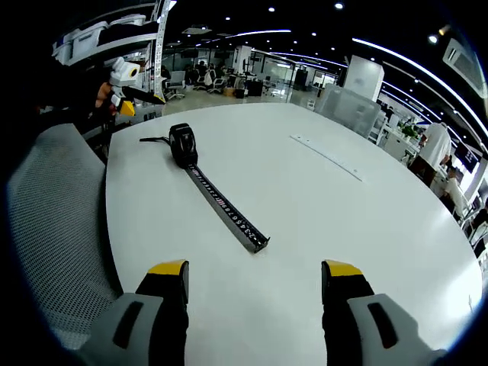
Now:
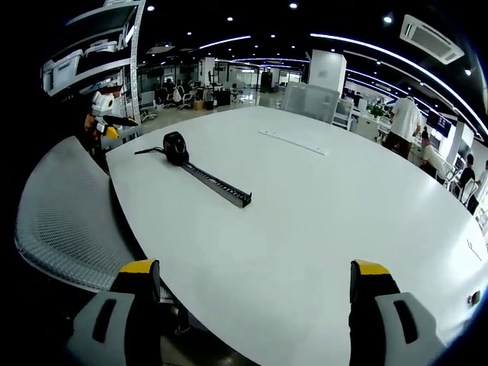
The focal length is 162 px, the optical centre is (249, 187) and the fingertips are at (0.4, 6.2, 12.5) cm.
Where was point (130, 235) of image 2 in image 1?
[107, 248]
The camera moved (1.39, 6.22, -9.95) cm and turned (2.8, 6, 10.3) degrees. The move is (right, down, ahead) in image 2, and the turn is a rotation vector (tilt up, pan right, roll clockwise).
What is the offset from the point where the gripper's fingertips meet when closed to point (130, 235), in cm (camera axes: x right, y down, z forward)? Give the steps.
Same point in image 1: (107, 248)
Lens distortion: too large to triangulate
Estimated depth: about 24.0 cm
Right of the camera: about -22.8 cm
Down from the camera: about 9.3 cm
From the fingertips = (right, down, depth) - fingertips = (-22.8, 9.3, 24.0) - (0.4, 6.2, 12.5) = (-23.2, 3.1, 11.5) cm
Between the fingers? no
